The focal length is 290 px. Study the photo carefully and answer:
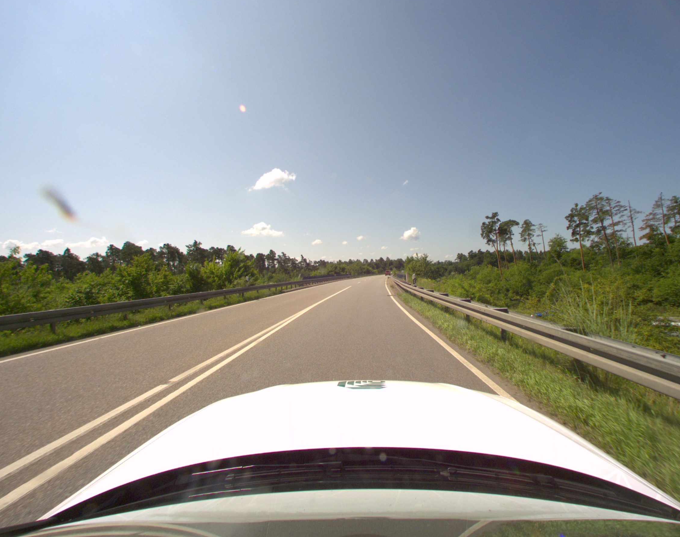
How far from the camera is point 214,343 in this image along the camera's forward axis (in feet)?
21.3

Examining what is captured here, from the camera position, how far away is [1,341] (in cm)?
680

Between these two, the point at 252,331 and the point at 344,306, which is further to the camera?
the point at 344,306

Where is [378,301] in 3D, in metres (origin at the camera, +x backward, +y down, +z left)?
(-14.55, 1.64, -1.92)

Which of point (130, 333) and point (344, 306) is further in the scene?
point (344, 306)

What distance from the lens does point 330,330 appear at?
7.59 metres

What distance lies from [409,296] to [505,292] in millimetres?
61860

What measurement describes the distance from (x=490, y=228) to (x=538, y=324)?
81204mm

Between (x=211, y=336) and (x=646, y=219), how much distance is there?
98634mm

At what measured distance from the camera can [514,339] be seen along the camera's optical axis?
18.2ft

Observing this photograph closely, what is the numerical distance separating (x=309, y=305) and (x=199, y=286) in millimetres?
12326

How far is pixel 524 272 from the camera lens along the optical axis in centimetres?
6303

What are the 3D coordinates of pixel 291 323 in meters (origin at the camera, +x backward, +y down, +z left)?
(-8.84, 1.63, 1.42)

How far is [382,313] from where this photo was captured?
10.6 m

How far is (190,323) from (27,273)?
19.7 ft

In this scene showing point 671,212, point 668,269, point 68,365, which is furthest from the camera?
point 671,212

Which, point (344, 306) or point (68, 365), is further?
point (344, 306)

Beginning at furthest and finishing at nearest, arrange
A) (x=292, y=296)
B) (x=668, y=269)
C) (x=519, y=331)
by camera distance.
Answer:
(x=668, y=269), (x=292, y=296), (x=519, y=331)

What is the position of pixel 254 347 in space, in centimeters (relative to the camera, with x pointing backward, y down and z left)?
(-613, 161, 174)

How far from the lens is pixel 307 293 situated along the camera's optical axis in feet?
68.4

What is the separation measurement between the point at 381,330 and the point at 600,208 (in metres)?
87.2

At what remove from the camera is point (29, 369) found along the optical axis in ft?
17.0

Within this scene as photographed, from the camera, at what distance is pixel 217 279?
27082 millimetres
